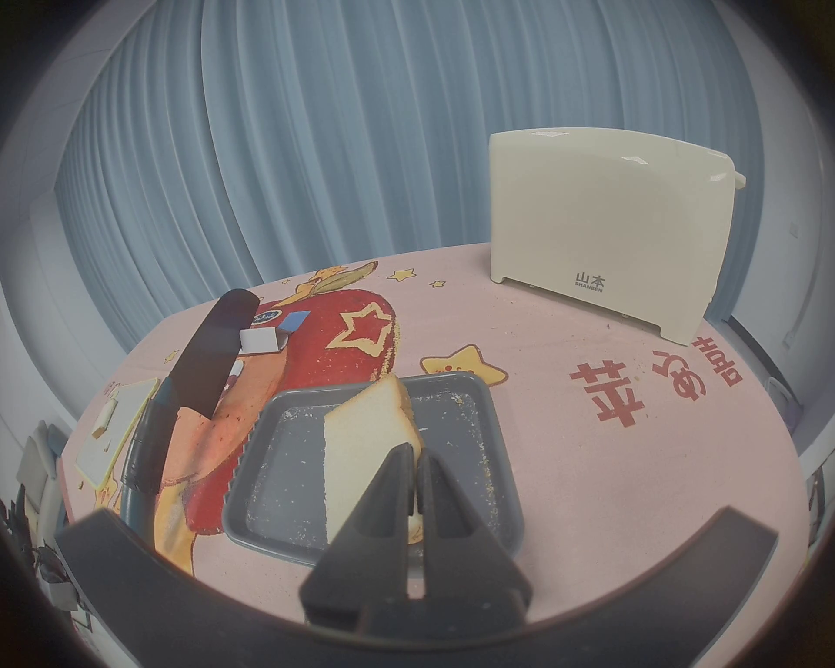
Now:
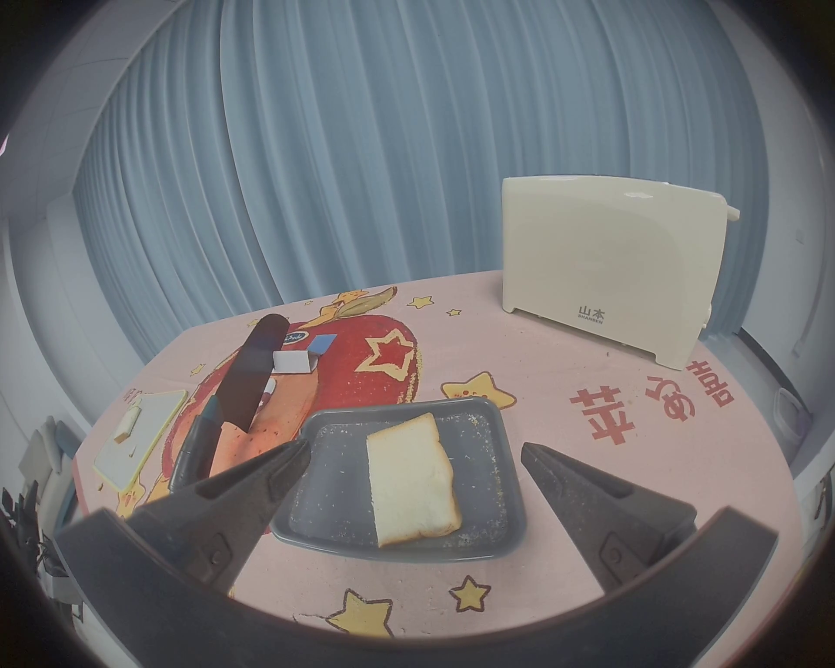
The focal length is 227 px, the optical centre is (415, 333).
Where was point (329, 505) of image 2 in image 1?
[287, 501]
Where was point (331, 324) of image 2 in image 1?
[305, 301]
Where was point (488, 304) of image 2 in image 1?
[475, 275]
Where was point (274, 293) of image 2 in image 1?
[255, 276]
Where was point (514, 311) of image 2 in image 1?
[504, 280]
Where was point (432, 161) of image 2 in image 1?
[418, 136]
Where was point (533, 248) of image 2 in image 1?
[524, 209]
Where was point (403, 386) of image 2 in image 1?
[378, 362]
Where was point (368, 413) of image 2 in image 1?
[335, 393]
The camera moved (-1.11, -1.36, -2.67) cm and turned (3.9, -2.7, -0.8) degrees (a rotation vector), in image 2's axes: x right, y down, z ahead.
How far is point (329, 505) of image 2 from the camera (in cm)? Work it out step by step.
Same point in image 1: (287, 501)
Lens distortion: too large to triangulate
Estimated depth: about 12.1 cm
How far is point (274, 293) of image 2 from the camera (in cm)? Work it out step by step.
Same point in image 1: (255, 276)
Lens distortion: too large to triangulate
Estimated depth: about 103.4 cm
